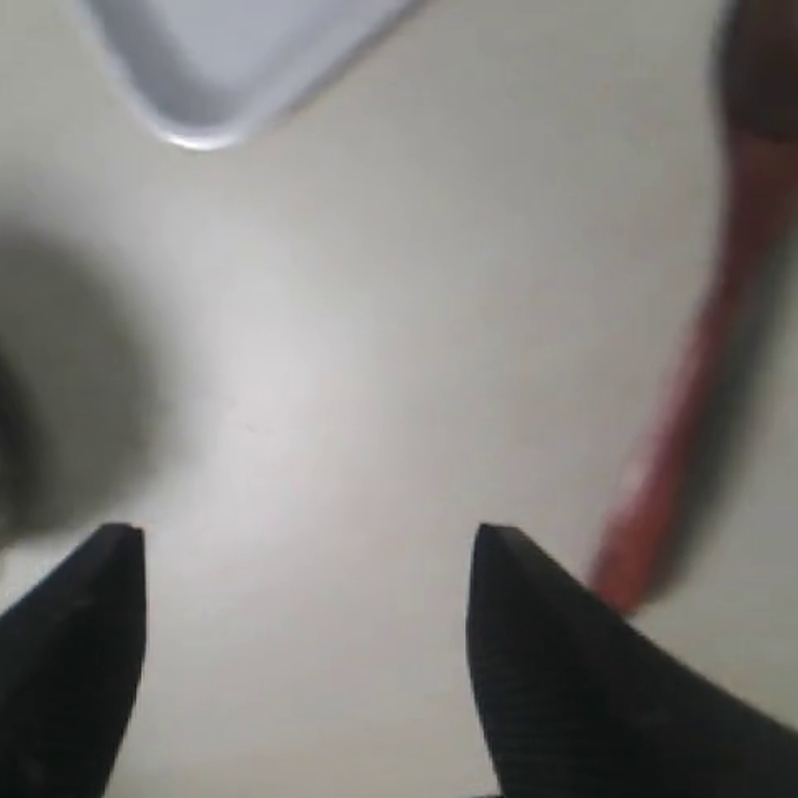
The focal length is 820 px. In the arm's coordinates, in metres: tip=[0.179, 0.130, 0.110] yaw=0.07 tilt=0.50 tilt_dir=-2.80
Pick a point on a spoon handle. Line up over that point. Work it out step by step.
Spoon handle: at (773, 175)
Going straight down, the gripper lands at: (523, 304)
Gap right in the image ≈ 0.047 m
Gap up in the image ≈ 0.042 m
Image right, in the arm's axes = (cos(yaw), sin(yaw)) = (cos(0.07), sin(0.07)) = (0.998, 0.070)
Image up, in the arm's axes = (-sin(yaw), cos(yaw)) = (-0.070, 0.998)
Move = gap right × image right + gap up × image up = 0.047 × (0.998, 0.070) + 0.042 × (-0.070, 0.998) = (0.044, 0.045) m
New position = tip + move = (0.179, 0.130) + (0.044, 0.045) = (0.223, 0.175) m
Distance to move = √(0.044² + 0.045²) = 0.063 m
Lined up before the move (within 0.02 m)? 0.063 ≥ 0.02, so no
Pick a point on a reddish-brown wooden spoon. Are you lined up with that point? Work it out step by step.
Reddish-brown wooden spoon: at (785, 57)
Going straight down, the gripper lands at: (523, 304)
Gap right in the image ≈ 0.044 m
Gap up in the image ≈ 0.064 m
Image right, in the arm's axes = (cos(yaw), sin(yaw)) = (cos(0.07), sin(0.07)) = (0.998, 0.070)
Image up, in the arm's axes = (-sin(yaw), cos(yaw)) = (-0.070, 0.998)
Move = gap right × image right + gap up × image up = 0.044 × (0.998, 0.070) + 0.064 × (-0.070, 0.998) = (0.039, 0.067) m
New position = tip + move = (0.179, 0.130) + (0.039, 0.067) = (0.218, 0.197) m
Distance to move = √(0.039² + 0.067²) = 0.078 m
Lined up (within 0.02 m)? 0.078 ≥ 0.02, so no
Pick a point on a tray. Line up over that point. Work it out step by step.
Tray: at (215, 67)
Going straight down, the gripper lands at: (523, 304)
Gap right in the image ≈ -0.097 m
Gap up in the image ≈ 0.049 m
Image right, in the arm's axes = (cos(yaw), sin(yaw)) = (cos(0.07), sin(0.07)) = (0.998, 0.070)
Image up, in the arm's axes = (-sin(yaw), cos(yaw)) = (-0.070, 0.998)
Move = gap right × image right + gap up × image up = -0.097 × (0.998, 0.070) + 0.049 × (-0.070, 0.998) = (-0.100, 0.042) m
New position = tip + move = (0.179, 0.130) + (-0.100, 0.042) = (0.079, 0.172) m
Distance to move = √((-0.100)² + 0.042²) = 0.108 m
Lined up before the move (within 0.02 m)? 0.108 ≥ 0.02, so no
